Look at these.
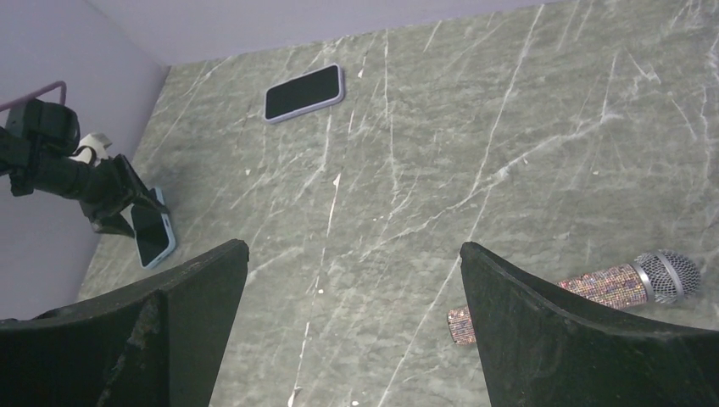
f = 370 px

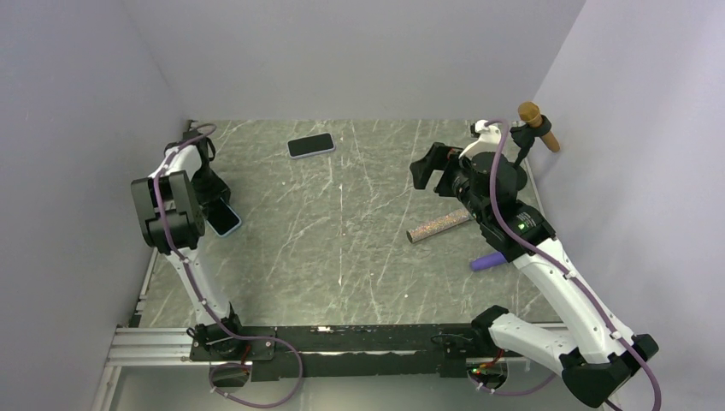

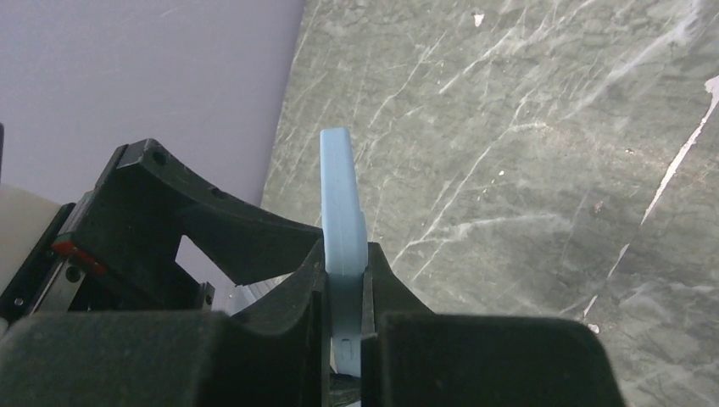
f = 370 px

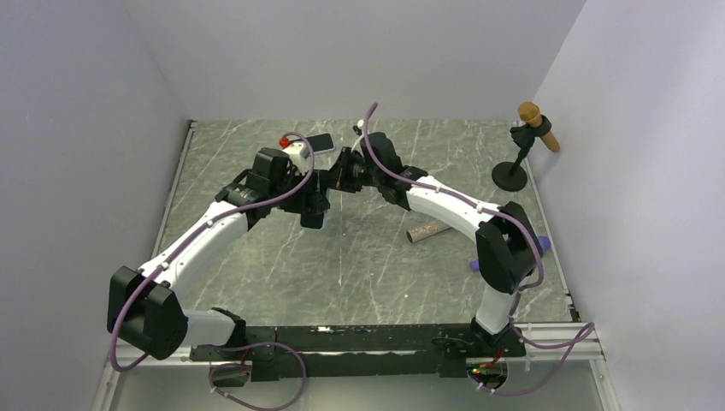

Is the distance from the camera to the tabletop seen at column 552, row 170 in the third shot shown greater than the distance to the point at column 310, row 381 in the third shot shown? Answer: yep
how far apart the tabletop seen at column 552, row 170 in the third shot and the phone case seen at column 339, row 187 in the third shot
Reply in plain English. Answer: Straight line: 8.1 in.
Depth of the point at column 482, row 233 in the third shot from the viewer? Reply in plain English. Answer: It's 12.2 in away.
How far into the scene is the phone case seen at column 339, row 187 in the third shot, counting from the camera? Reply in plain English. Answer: It's about 4.8 in away.
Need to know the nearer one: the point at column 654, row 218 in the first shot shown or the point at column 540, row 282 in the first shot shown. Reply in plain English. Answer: It looks like the point at column 540, row 282 in the first shot shown is nearer.
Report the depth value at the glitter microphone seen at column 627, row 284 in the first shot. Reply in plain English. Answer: Its depth is about 13.3 in.
